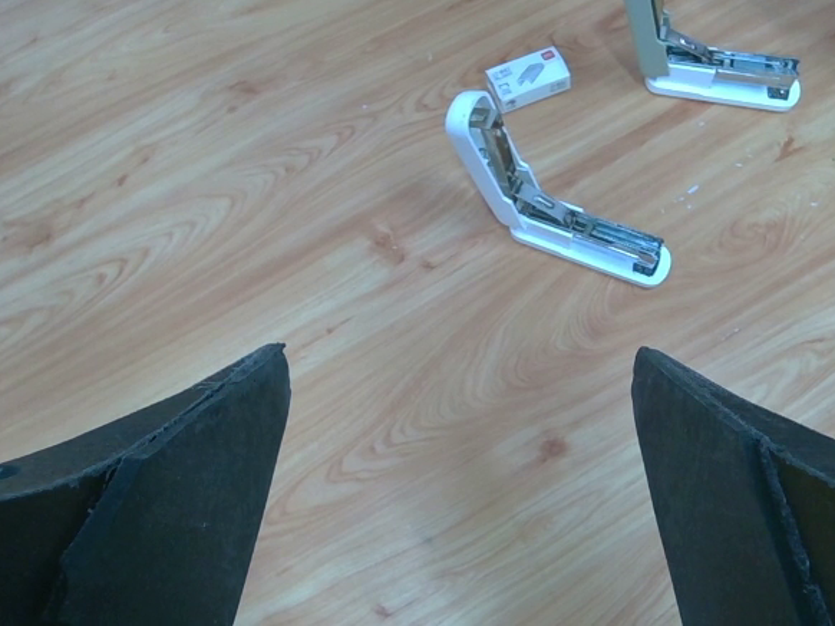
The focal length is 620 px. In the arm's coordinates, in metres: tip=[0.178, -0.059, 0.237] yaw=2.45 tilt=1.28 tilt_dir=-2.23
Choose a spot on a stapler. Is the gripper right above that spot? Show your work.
Stapler: pixel (548, 223)
Going straight down, the gripper lands at: (498, 466)
Error right in the picture: about 0.034 m
Error up in the picture: about 0.142 m
Picture right, in the arm's axes = (cos(yaw), sin(yaw)) = (cos(2.45), sin(2.45)) = (-0.770, 0.638)
Picture up, in the arm's axes = (-sin(yaw), cos(yaw)) = (-0.638, -0.770)
Move = error right * picture right + error up * picture up = 0.034 * (-0.770, 0.638) + 0.142 * (-0.638, -0.770) = (-0.117, -0.088) m
Target = tip + move = (0.178, -0.059) + (-0.117, -0.088) = (0.061, -0.147) m
Length of the move = sqrt((-0.117)^2 + (-0.088)^2) = 0.146 m
Lined up (within 0.02 m)? 0.146 >= 0.02, so no
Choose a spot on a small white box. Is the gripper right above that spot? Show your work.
Small white box: pixel (527, 79)
Going straight down, the gripper lands at: (498, 466)
Error right in the picture: about 0.024 m
Error up in the picture: about 0.263 m
Picture right, in the arm's axes = (cos(yaw), sin(yaw)) = (cos(2.45), sin(2.45)) = (-0.770, 0.638)
Picture up, in the arm's axes = (-sin(yaw), cos(yaw)) = (-0.638, -0.770)
Move = error right * picture right + error up * picture up = 0.024 * (-0.770, 0.638) + 0.263 * (-0.638, -0.770) = (-0.186, -0.187) m
Target = tip + move = (0.178, -0.059) + (-0.186, -0.187) = (-0.008, -0.246) m
Length of the move = sqrt((-0.186)^2 + (-0.187)^2) = 0.264 m
Lined up (within 0.02 m)? 0.264 >= 0.02, so no
